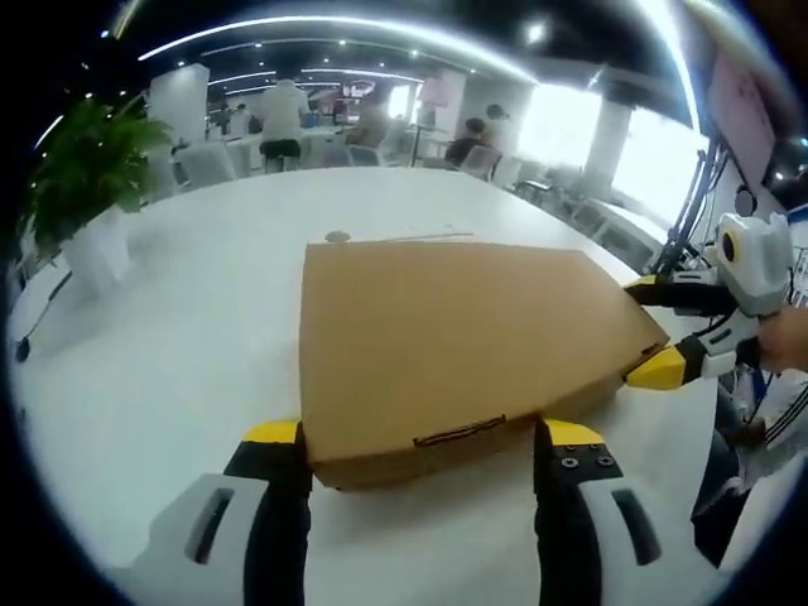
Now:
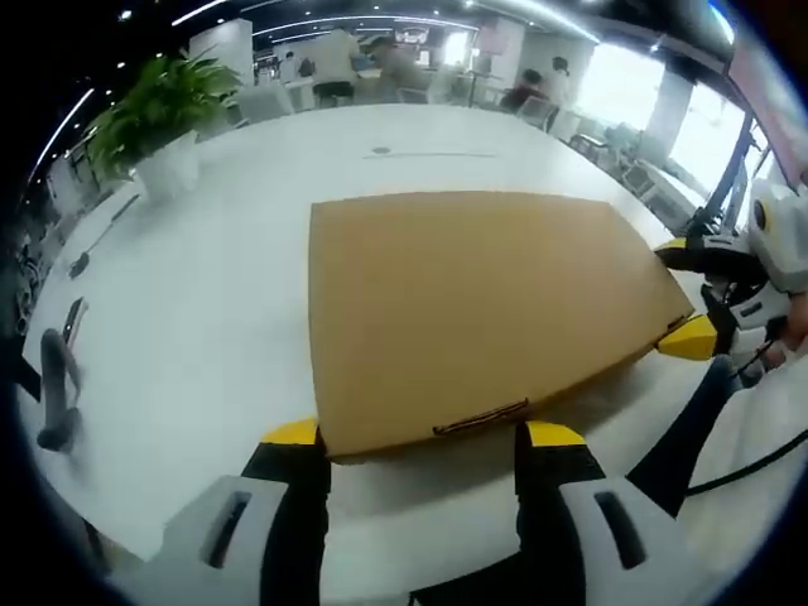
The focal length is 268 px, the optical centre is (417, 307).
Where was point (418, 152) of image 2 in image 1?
[384, 236]
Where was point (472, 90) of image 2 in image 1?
[416, 144]
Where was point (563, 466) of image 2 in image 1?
on the gripper
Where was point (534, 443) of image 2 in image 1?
on the gripper
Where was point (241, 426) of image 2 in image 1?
out of view
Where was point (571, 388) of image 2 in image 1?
moved
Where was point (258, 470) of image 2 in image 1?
on the gripper
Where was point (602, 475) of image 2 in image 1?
on the gripper
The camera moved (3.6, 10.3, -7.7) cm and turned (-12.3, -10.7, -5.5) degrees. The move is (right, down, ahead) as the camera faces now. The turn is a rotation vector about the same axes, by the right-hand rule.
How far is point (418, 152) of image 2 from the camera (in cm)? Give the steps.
Match in image 1: (384, 236)
Lens distortion: too large to triangulate
Estimated depth ~ 46.5 cm
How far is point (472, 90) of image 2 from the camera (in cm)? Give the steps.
Match in image 1: (416, 144)
Lens distortion: too large to triangulate
Estimated depth ~ 264.4 cm
